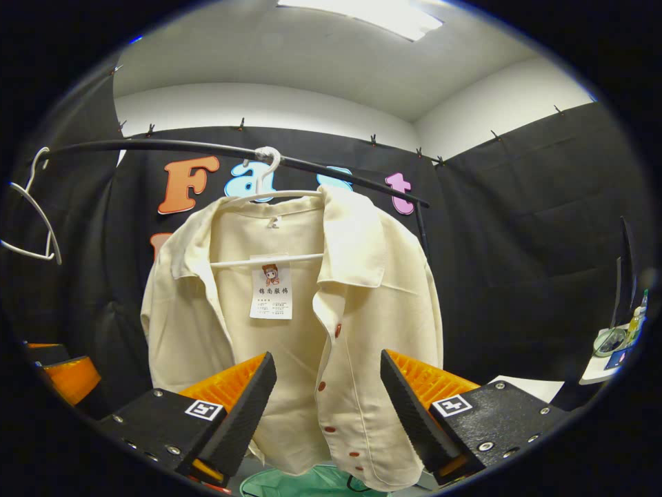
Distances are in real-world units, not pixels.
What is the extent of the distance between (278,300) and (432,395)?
22.8cm

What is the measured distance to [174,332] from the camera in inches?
9.87

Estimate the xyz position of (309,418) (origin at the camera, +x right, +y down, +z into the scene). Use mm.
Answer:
(-29, 281, 230)

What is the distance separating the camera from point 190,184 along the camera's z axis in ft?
2.65

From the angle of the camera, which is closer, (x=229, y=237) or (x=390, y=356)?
(x=390, y=356)

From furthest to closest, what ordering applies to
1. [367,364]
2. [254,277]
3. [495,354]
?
[495,354] > [254,277] > [367,364]

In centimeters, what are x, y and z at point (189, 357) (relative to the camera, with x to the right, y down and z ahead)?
(-21.4, 18.7, 24.6)

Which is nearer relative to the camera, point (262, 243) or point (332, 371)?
point (332, 371)

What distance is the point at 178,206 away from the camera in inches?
30.61

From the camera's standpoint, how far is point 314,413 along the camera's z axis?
23.3cm

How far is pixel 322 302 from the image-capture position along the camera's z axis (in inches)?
8.13

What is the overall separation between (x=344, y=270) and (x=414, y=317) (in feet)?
0.34

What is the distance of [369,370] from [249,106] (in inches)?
83.76

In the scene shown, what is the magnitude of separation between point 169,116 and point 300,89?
1.35 metres

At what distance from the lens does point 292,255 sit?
28.6 cm

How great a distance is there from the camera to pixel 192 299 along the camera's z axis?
0.27 meters

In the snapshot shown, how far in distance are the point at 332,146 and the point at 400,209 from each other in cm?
56.4

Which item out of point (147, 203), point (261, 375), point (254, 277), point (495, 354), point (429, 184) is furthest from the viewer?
point (429, 184)

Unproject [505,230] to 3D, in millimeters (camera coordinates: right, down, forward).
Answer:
(1021, -123, 989)

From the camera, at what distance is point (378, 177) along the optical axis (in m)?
1.20

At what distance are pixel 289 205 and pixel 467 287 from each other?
1.32 m

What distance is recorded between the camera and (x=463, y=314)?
3.826 ft

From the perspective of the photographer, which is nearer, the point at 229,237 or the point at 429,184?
the point at 229,237
